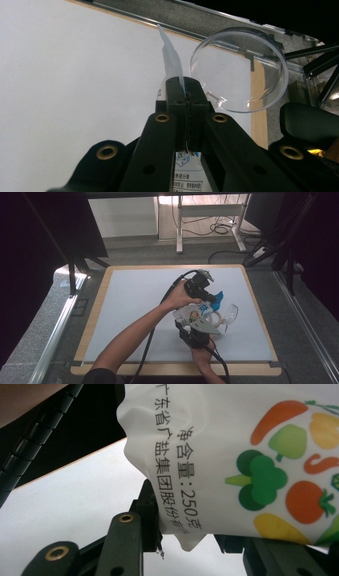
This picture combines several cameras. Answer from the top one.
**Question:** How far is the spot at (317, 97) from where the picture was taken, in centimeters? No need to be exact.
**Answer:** Somewhere near 129 centimeters.

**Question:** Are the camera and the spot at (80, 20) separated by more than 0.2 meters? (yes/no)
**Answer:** Yes.

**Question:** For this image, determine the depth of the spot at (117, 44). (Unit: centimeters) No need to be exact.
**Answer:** It's about 32 centimeters away.

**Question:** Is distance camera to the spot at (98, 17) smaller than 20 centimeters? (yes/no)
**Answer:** No.

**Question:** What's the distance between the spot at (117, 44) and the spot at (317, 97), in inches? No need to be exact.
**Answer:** About 61 inches, straight-line.

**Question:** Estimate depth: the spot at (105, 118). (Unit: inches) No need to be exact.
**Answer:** I'd estimate 10 inches.

